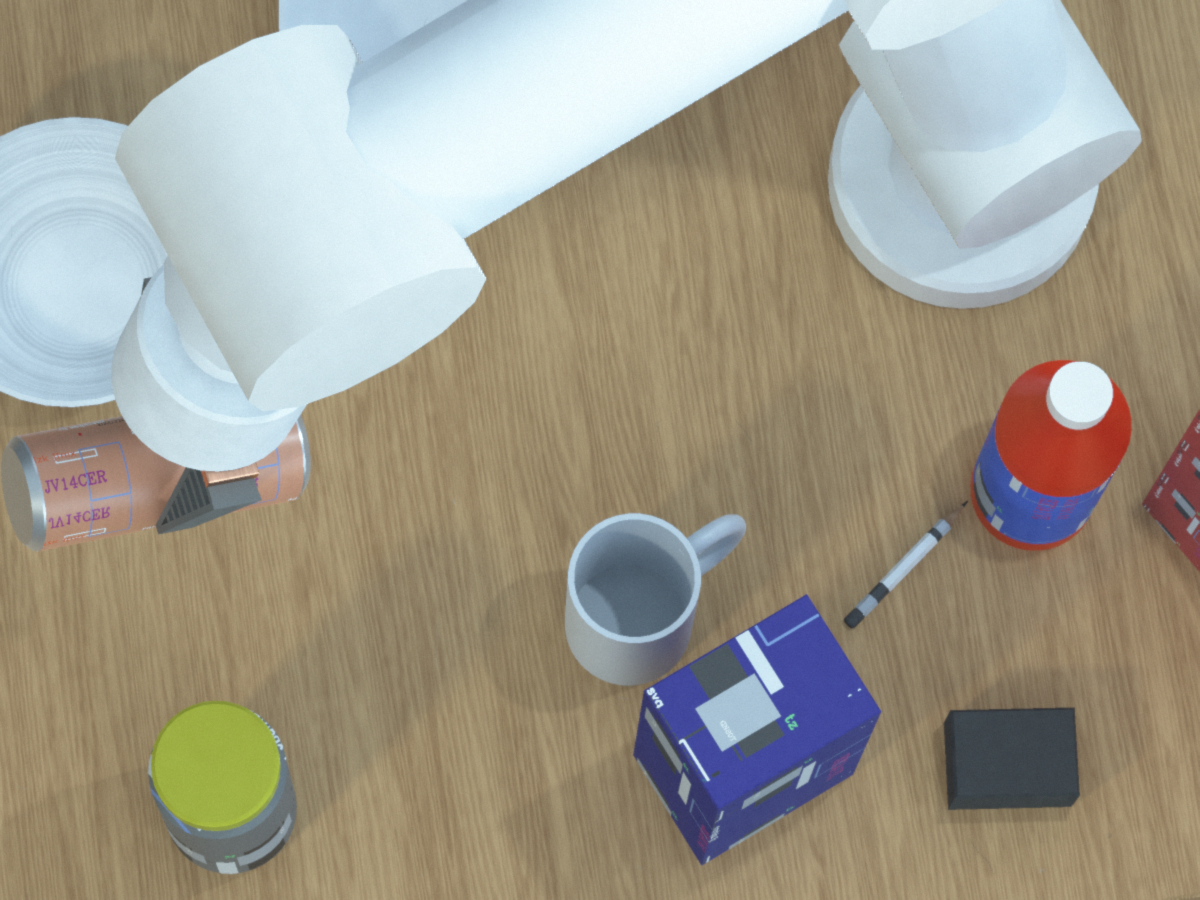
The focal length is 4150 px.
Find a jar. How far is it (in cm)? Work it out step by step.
Position in the image: (223, 787)
Edges: (157, 805), (288, 768)
Size in the image = √((288 - 157)² + (805 - 768)²) = 136 px
Physical size ≈ 6.6 cm
Depth = focal length · physical size / size in the image = 4150 · 6.6 / 136 = 201.4 cm
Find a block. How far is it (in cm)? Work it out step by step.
Position in the image: (1011, 758)
Edges: (946, 760), (1077, 757)
Size in the image = √((1077 - 946)² + (760 - 757)²) = 131 px
Physical size ≈ 6.6 cm
Depth = focal length · physical size / size in the image = 4150 · 6.6 / 131 = 209.1 cm
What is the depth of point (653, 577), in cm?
213.4
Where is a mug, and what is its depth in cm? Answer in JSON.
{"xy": [639, 593], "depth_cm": 213.1}
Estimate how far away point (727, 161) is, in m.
2.20
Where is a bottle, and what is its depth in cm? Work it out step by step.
Position in the image: (1050, 454)
Edges: (992, 425), (1108, 483)
Size in the image = √((1108 - 992)² + (483 - 425)²) = 130 px
Physical size ≈ 6.4 cm
Depth = focal length · physical size / size in the image = 4150 · 6.4 / 130 = 204.3 cm
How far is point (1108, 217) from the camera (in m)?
2.19
